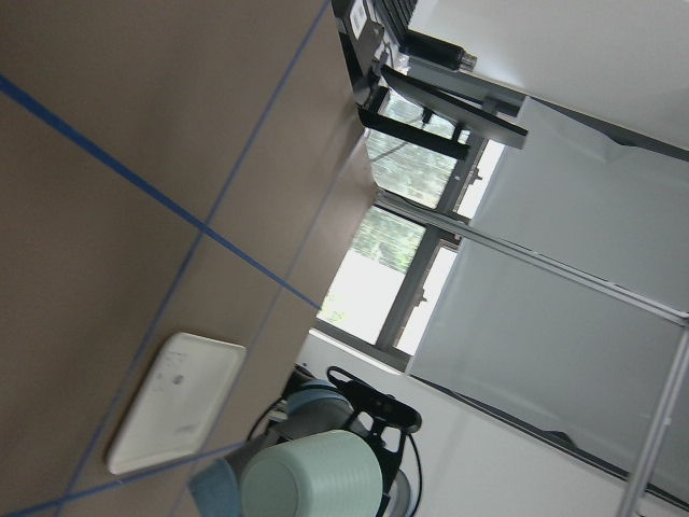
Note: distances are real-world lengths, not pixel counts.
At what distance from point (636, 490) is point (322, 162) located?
1.090m

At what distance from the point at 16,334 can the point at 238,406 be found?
0.728m

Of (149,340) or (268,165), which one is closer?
(149,340)

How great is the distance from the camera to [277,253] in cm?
98.6

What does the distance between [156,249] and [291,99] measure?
0.318m

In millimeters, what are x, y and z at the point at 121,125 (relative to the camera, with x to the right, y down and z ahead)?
(-218, -132, 488)

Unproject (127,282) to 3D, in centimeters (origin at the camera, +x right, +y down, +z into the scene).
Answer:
(-26.1, 2.6, 60.0)

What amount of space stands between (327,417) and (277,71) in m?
0.472

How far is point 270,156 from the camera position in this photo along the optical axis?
0.793 meters

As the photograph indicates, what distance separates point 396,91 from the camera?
43.69 inches

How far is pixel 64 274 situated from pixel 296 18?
45.3 centimetres

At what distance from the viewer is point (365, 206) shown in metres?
1.443

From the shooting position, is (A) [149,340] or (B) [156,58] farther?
(A) [149,340]

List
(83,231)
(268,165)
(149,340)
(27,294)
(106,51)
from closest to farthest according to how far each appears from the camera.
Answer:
(106,51) → (27,294) → (83,231) → (149,340) → (268,165)

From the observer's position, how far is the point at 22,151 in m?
0.404

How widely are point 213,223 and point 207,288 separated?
120 millimetres

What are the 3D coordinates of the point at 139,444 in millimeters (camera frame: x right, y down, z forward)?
(-322, 288, 783)

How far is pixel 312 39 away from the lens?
0.757m

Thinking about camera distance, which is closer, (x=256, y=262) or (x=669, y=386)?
(x=256, y=262)

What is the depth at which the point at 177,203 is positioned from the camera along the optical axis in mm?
623

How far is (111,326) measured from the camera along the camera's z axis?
1.989 ft

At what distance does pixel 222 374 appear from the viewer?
38.06 inches

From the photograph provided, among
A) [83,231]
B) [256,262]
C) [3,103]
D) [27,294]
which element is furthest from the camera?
[256,262]
